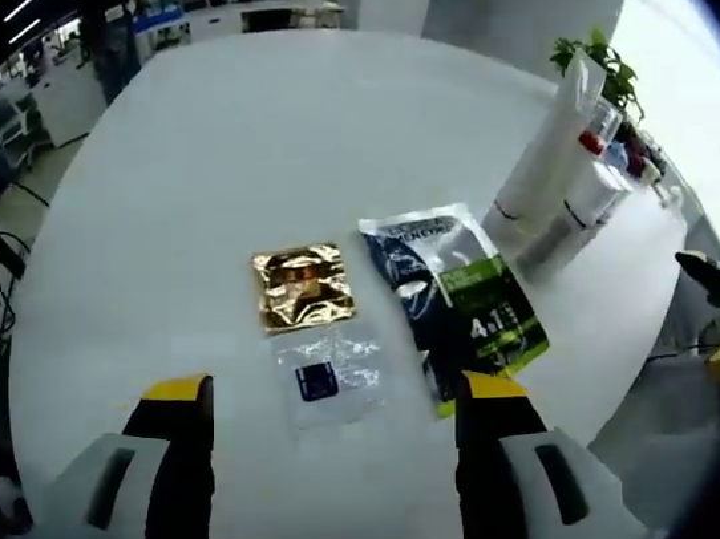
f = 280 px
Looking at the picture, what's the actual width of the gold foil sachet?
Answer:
Approximately 5.9 cm.
